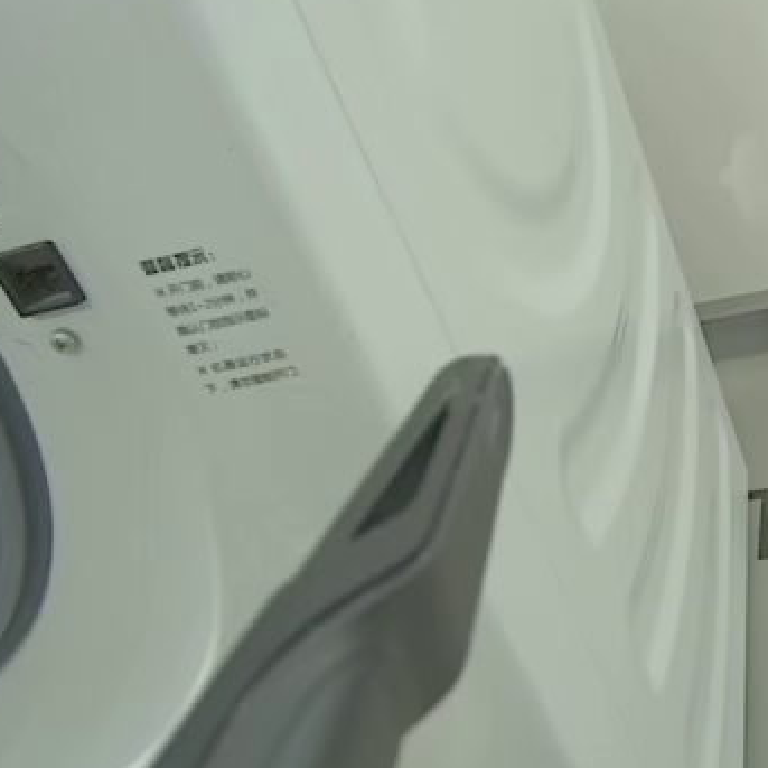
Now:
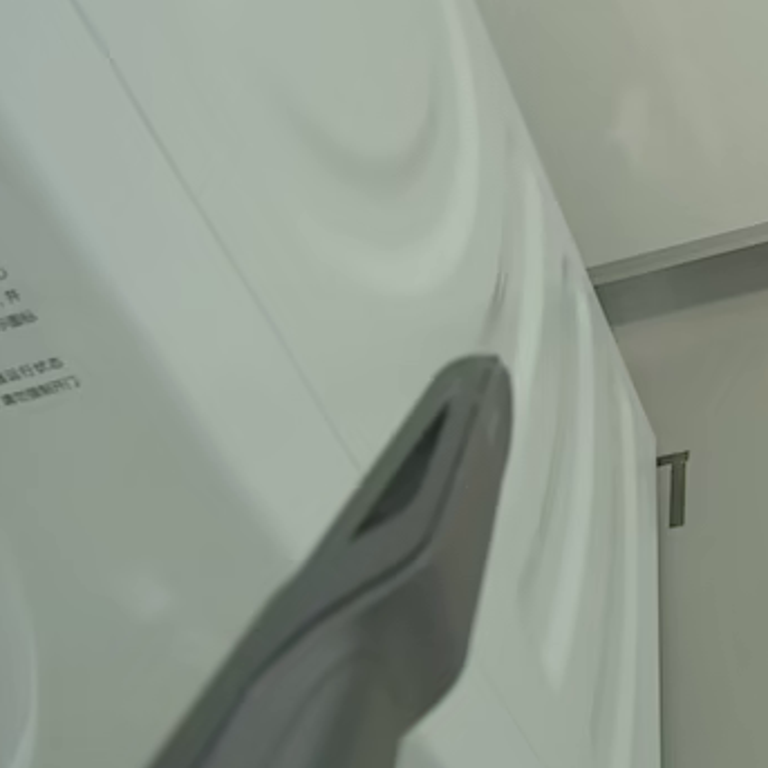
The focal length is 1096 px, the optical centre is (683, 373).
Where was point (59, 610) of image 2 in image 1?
[246, 576]
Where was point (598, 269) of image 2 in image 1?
[704, 306]
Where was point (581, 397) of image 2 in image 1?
[686, 425]
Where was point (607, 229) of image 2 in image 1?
[713, 268]
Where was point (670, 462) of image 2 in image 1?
[761, 496]
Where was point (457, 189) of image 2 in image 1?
[592, 223]
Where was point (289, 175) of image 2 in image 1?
[465, 203]
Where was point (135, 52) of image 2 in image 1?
[356, 90]
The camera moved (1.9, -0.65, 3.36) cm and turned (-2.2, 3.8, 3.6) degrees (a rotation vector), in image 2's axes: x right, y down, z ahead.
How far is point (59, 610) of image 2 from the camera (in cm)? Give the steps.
Same point in image 1: (246, 576)
Lens distortion: small
With the camera's turn undone = (246, 576) rotated by (2.2, -3.8, -3.6) degrees = (176, 568)
Disparity in x = 176 - 59 = 117 px
Pixels from centre = 176 - 683 = -507 px
Depth = (focal length * move right - pixels from centre * move ahead) / disparity = (1096 * 1.9 - (-507) * 3.36) / 117 = (2082.4 - (-1703.52)) / 117 = 3785.92 / 117 = 32.4 cm
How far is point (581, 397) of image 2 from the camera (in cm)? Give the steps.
Same point in image 1: (686, 425)
Lens distortion: small
With the camera's turn undone = (686, 425) rotated by (2.2, -3.8, -3.6) degrees = (615, 385)
Disparity in x = 615 - 581 = 34 px
Pixels from centre = 615 - 683 = -68 px
Depth = (focal length * move right - pixels from centre * move ahead) / disparity = (1096 * 1.9 - (-68) * 3.36) / 34 = (2082.4 - (-228.48)) / 34 = 2310.88 / 34 = 68.0 cm
